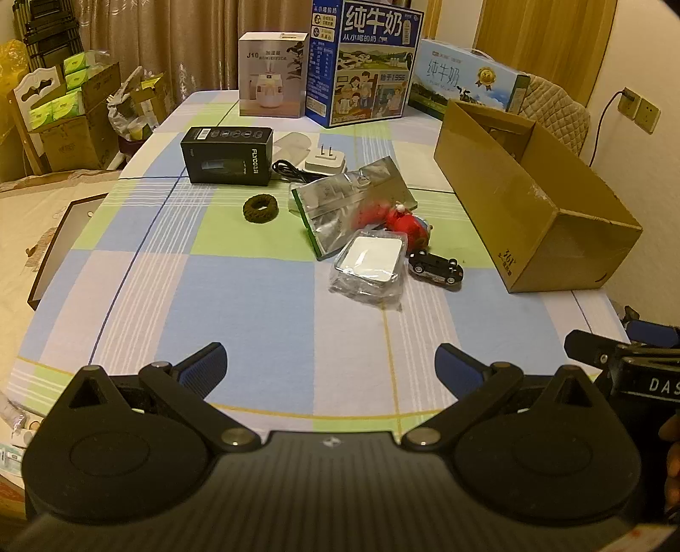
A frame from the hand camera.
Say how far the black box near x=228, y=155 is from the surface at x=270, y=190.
8.2 centimeters.
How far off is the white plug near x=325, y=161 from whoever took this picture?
46.3 centimeters.
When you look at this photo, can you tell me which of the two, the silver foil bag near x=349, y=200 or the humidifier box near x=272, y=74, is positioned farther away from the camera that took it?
The humidifier box.
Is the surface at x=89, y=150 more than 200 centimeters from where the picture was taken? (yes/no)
No.
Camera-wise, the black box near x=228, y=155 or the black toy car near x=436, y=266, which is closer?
The black toy car.
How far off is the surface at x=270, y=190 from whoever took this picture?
45.1 centimeters.
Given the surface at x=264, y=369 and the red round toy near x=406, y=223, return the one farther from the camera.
The red round toy near x=406, y=223.
